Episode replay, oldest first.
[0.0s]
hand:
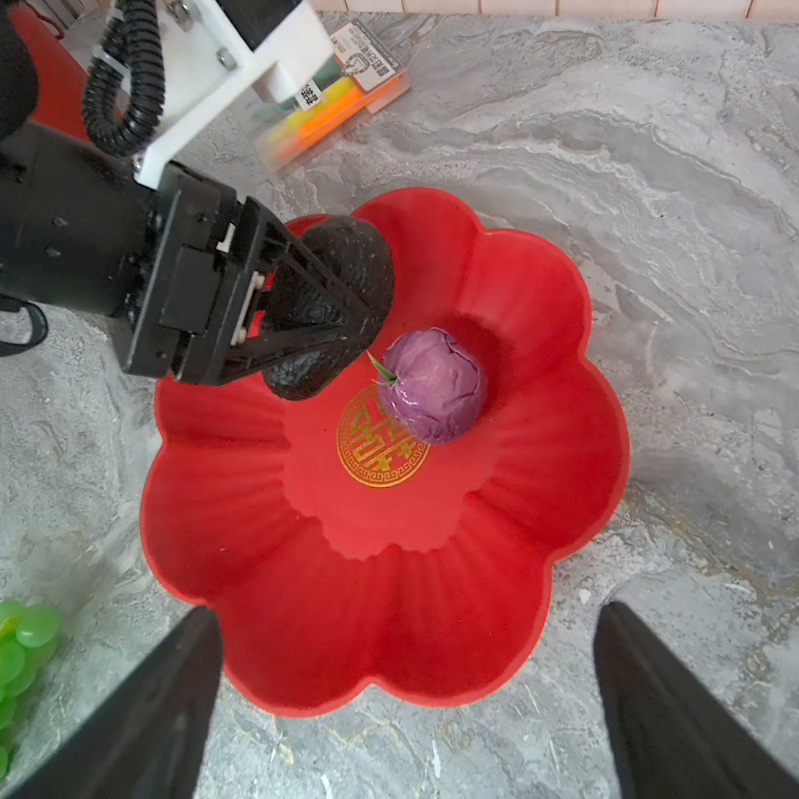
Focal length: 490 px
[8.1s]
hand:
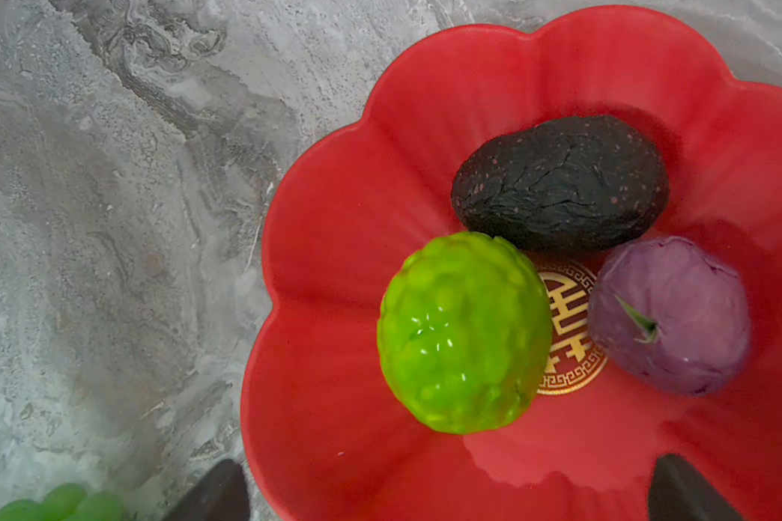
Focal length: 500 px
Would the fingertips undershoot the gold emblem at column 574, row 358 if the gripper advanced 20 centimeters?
No.

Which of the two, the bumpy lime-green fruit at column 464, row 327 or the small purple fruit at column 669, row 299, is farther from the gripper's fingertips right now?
small purple fruit

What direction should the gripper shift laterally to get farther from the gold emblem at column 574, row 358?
left

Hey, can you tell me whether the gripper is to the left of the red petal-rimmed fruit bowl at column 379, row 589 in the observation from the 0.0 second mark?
No.

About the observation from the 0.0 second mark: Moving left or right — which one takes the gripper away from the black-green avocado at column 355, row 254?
right

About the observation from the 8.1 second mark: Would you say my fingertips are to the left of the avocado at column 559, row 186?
Yes.

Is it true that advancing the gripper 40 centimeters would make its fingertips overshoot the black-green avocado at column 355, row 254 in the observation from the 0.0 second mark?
Yes.

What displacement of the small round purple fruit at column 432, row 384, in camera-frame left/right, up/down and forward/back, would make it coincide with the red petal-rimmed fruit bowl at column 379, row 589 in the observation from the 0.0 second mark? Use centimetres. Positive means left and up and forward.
(2.7, -9.8, 0.6)

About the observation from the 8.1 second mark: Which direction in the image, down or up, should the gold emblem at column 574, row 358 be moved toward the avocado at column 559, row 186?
up

